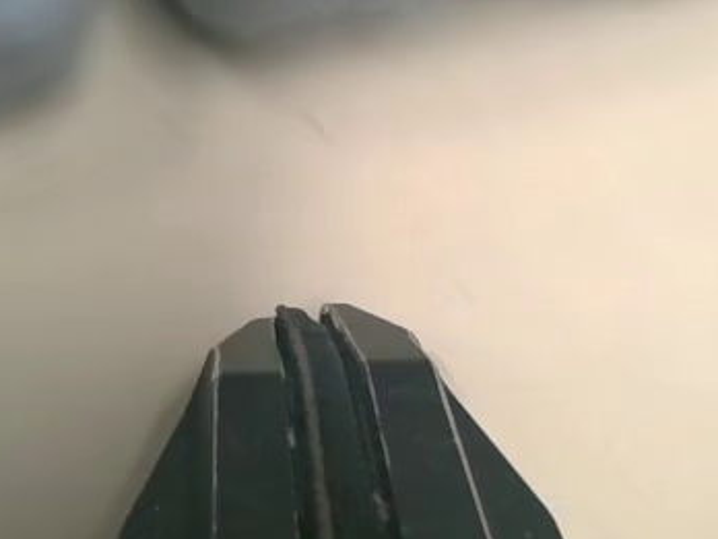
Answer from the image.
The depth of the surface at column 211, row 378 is 7.8 cm.
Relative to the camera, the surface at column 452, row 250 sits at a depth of 11.1 cm.
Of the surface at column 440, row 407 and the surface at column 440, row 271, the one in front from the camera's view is the surface at column 440, row 407.
